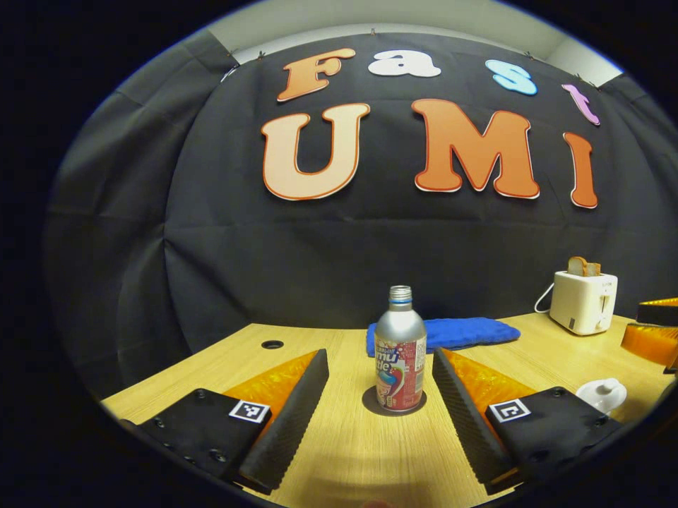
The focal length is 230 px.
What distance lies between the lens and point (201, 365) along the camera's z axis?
0.329 metres

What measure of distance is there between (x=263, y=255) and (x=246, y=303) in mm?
162

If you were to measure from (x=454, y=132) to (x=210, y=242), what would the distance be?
2.363 feet

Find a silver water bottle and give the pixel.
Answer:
[401,353]

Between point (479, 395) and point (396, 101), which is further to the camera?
point (396, 101)

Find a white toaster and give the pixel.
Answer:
(585, 302)

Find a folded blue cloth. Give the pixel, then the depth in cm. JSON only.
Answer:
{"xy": [468, 332], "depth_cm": 39.0}

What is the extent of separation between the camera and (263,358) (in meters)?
0.394

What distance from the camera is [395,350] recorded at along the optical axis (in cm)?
21.6

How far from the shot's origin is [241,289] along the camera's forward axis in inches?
22.21

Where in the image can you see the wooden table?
(347, 451)

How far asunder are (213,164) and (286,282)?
0.436m

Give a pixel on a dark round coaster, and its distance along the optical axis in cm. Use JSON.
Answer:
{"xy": [370, 403], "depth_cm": 24.4}

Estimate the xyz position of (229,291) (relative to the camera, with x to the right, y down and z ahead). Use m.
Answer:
(-0.309, 0.113, 0.569)

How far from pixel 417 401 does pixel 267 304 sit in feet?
1.483

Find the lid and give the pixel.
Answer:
(600, 394)

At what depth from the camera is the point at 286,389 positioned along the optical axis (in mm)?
100

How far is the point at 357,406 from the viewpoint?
0.243 meters

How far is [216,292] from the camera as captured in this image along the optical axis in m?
0.573

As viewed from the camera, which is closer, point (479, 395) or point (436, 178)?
point (479, 395)

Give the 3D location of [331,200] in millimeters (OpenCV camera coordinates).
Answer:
(-20, -140, 507)

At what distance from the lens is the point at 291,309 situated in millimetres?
561
